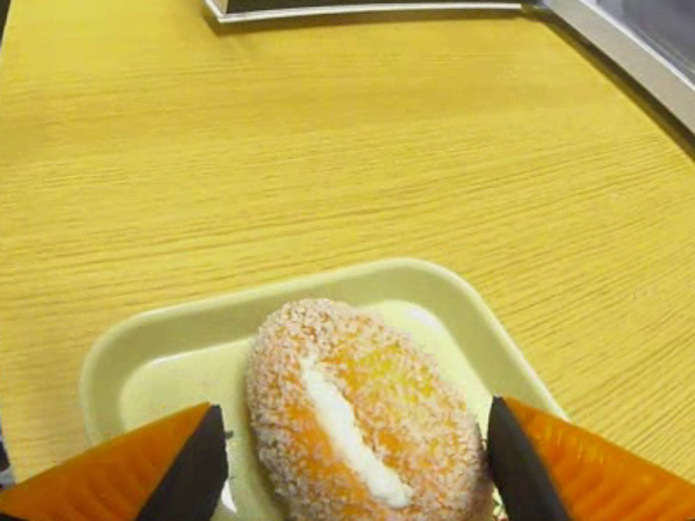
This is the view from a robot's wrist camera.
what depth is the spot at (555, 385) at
Depth: 8.4 inches.
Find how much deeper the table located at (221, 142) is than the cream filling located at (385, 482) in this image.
It's 5.0 inches farther away.
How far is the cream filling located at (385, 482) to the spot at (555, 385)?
Around 4.4 inches.
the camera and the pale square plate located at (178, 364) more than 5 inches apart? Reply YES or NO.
YES
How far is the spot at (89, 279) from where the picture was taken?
7.7 inches from the camera.
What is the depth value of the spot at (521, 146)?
12.4 inches from the camera.
